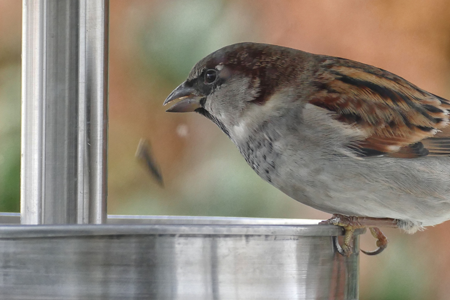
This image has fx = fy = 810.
Operator: Between the point at (341, 101) and the falling seed at (149, 160), how far is it? Give it in millimetres.
Robot: 67 millimeters
Operator: How far away does the falling seed at (149, 160) sit from the point where this was shot? Give it in millimetres.
Robot: 235 millimeters
Operator: closest to cam between the point at (58, 3) and the point at (341, 101)?
Robot: the point at (58, 3)
Operator: For the point at (66, 235) and the point at (71, 90), whose distance to the camera is larger?
Robot: the point at (71, 90)
Operator: How much distance lies between the point at (71, 90) and the point at (66, 235), point to point? Give it in millimetres.
Robot: 39 millimeters
